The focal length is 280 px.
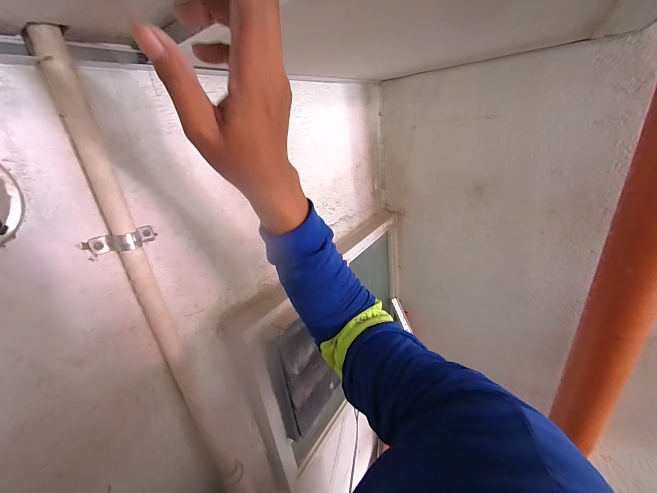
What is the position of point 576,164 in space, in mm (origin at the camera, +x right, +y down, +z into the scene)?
(568, -189, 639)

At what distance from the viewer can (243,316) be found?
1.758ft

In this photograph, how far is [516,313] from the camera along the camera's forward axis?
2.803ft

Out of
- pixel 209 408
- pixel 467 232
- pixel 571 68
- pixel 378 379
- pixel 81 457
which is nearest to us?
pixel 378 379

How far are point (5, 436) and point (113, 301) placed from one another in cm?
15.9

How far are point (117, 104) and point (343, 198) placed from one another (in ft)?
1.74

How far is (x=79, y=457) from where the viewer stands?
0.35 meters

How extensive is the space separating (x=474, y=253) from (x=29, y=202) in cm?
97.1

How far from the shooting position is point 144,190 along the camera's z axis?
37.1 centimetres

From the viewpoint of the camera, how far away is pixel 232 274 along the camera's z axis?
0.50 meters

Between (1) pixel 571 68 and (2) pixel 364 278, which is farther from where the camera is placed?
(2) pixel 364 278

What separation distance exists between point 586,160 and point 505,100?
0.742 feet

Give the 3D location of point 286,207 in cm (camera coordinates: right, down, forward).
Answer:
(-3.7, -3.4, 24.4)

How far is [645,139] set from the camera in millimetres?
497

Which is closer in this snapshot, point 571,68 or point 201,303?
point 201,303

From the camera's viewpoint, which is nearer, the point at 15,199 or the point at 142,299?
the point at 15,199

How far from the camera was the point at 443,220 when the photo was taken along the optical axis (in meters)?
0.89

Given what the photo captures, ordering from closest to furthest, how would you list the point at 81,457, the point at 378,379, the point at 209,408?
the point at 378,379 < the point at 81,457 < the point at 209,408

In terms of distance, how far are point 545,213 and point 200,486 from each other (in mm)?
958

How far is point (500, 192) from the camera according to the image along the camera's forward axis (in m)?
0.76

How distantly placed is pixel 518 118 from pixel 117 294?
883mm

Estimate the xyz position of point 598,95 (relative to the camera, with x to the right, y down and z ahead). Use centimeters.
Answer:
(56.6, -31.6, 58.3)

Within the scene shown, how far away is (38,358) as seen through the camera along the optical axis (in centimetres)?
31.0
